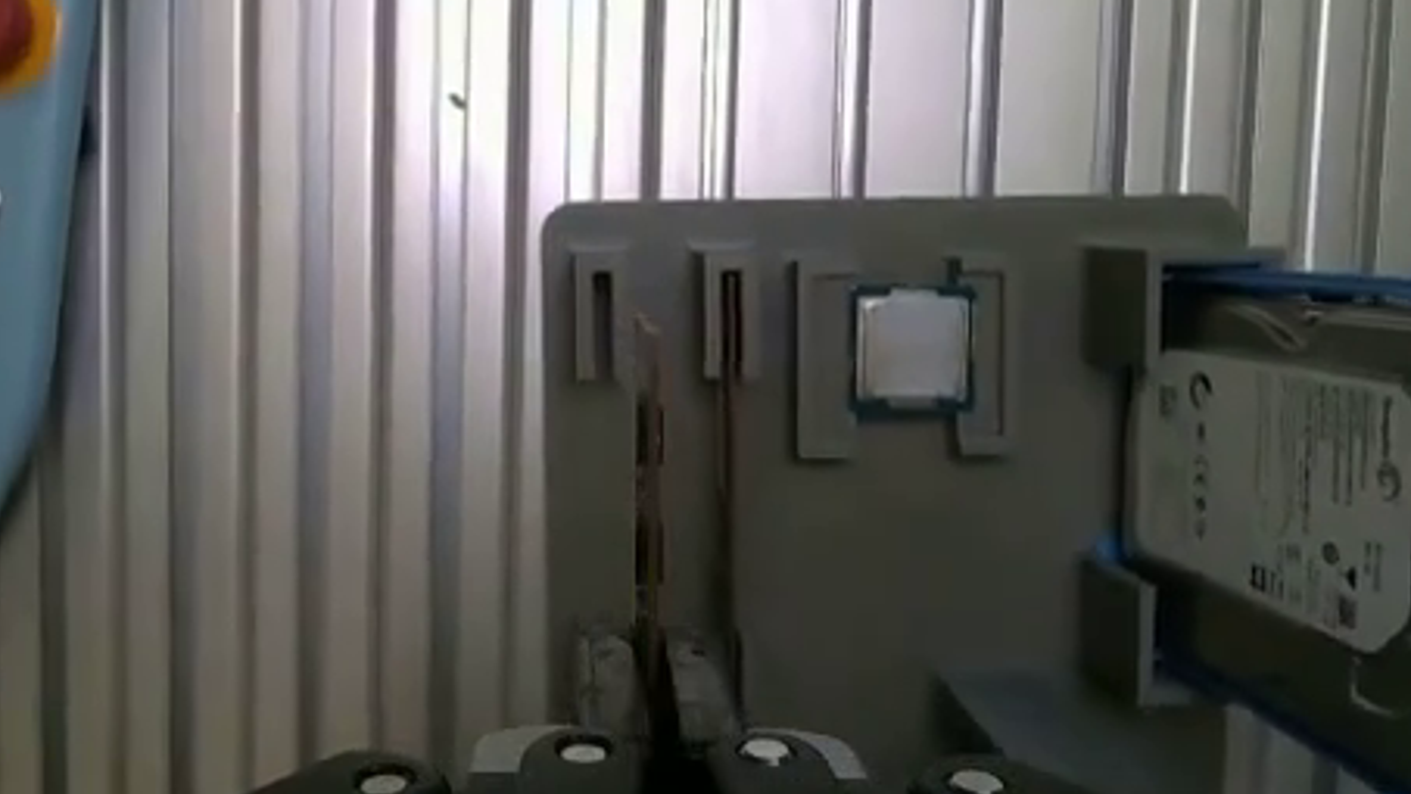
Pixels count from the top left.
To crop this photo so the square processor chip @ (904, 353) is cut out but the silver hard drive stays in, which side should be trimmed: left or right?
Left

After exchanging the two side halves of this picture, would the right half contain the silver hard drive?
No

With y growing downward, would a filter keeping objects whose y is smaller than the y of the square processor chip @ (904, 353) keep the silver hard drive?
No

